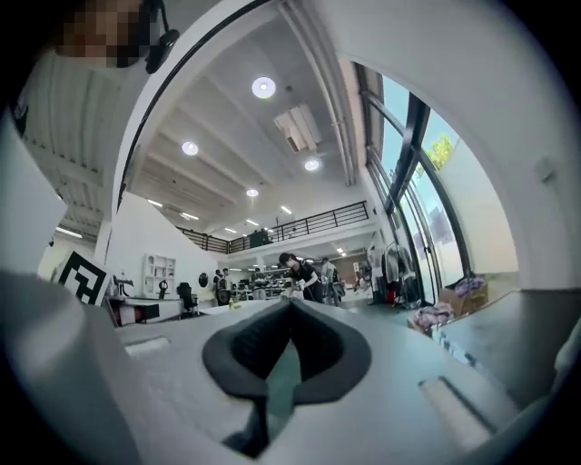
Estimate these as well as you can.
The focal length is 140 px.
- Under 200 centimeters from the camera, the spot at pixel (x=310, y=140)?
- no
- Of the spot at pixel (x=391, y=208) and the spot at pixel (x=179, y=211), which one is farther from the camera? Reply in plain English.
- The spot at pixel (x=179, y=211) sits farther back.
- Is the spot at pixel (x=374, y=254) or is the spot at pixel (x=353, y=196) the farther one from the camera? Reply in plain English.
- The spot at pixel (x=353, y=196) is farther.
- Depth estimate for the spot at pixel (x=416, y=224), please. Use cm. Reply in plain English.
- The depth is 202 centimeters.
